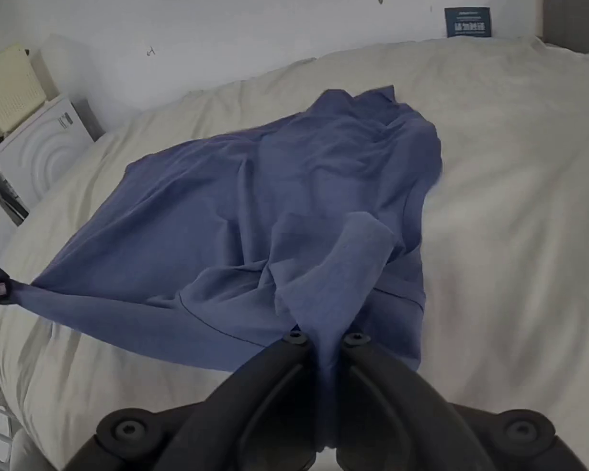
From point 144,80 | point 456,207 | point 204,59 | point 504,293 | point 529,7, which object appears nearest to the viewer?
point 504,293

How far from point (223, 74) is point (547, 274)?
1.179 meters

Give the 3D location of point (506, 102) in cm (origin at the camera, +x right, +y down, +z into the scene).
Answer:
(32.5, -19.8, 29.6)

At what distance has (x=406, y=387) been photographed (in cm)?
6.5

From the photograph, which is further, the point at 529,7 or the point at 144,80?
the point at 144,80

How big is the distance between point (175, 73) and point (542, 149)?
50.68 inches

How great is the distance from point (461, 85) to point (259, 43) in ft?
2.586

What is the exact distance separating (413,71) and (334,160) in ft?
1.243

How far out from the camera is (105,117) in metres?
1.248

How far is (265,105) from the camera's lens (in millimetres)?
561

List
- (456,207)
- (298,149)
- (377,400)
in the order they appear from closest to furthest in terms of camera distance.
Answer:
(377,400) < (456,207) < (298,149)

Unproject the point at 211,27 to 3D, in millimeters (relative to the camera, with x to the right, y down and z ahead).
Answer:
(-349, -783, 816)

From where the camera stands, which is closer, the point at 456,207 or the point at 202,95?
the point at 456,207

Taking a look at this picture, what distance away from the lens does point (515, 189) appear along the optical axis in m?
0.210

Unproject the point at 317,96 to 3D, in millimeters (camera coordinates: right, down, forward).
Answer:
(43, -287, 512)

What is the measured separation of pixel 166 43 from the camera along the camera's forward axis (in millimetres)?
885

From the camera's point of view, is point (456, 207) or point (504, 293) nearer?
point (504, 293)

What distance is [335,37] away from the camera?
0.776 m

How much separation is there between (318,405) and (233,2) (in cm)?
112.9

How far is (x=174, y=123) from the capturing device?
717 millimetres

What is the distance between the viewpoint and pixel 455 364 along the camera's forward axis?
153 mm

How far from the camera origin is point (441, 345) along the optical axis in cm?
16.5

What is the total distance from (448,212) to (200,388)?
0.271 metres
